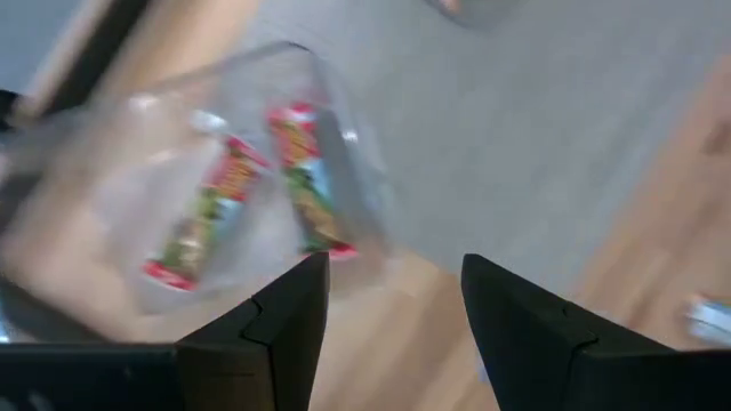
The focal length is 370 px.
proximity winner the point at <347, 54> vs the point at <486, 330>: The point at <486, 330>
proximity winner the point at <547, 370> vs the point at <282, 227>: The point at <547, 370>
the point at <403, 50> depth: 31.2 cm
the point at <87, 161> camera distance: 30.2 cm
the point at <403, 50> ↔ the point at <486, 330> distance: 27.7 cm
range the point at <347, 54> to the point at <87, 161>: 23.3 cm
